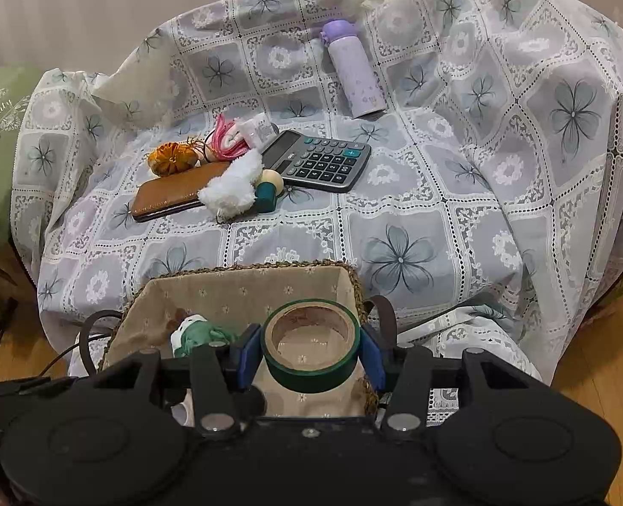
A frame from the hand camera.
The distance between the lens and the point at (180, 155) is 42cm.
Along the optical axis, the point at (298, 136) is offset behind the point at (385, 305) by 25cm.
Looking through the camera, the point at (480, 321) is about 30cm away.
The camera is separated from the point at (122, 64) by 47cm.
